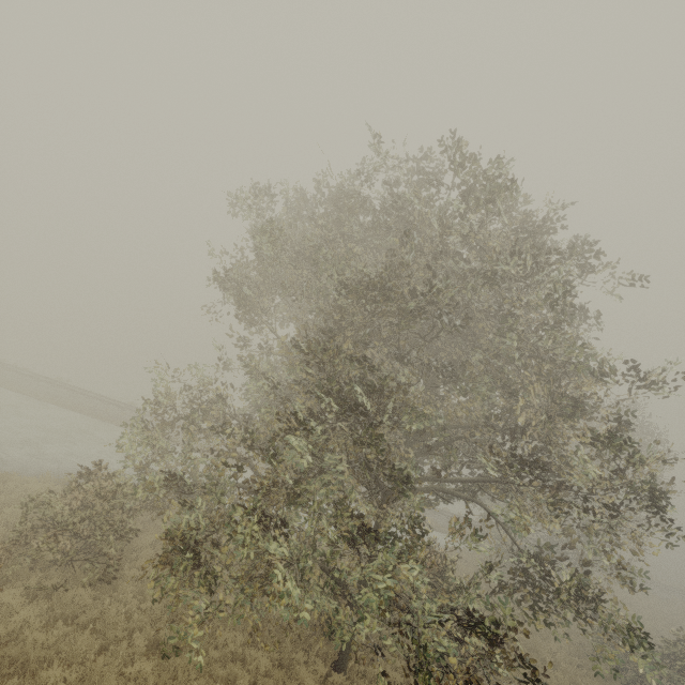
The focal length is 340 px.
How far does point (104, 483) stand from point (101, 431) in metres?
18.1

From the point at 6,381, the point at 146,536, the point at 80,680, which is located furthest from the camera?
the point at 6,381

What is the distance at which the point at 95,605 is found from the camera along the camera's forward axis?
9.30m

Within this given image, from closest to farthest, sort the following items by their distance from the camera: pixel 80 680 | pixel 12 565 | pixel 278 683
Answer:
1. pixel 80 680
2. pixel 278 683
3. pixel 12 565

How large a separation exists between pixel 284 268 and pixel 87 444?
18554 mm

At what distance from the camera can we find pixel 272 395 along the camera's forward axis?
1342 centimetres

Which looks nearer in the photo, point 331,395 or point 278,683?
point 331,395

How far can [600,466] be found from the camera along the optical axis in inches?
303

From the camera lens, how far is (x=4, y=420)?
67.8 feet

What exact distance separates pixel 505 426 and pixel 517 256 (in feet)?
16.1

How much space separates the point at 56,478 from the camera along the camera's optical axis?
14648 mm

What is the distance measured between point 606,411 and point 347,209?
8366mm

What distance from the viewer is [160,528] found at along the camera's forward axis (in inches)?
548

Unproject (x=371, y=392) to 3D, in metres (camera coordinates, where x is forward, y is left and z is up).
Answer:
(7.94, -0.68, -1.15)

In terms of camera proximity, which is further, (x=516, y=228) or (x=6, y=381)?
(x=6, y=381)

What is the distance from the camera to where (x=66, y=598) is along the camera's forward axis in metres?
8.79

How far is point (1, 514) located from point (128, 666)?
7564 millimetres

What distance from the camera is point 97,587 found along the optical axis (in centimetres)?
989

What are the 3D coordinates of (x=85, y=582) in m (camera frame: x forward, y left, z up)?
(9.52, 7.16, -6.68)

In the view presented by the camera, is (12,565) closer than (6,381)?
Yes

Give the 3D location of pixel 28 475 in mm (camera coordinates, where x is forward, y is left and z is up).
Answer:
(15117, 13865, -5882)

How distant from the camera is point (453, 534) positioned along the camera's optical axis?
7727mm

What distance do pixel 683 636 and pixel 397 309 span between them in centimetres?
1859
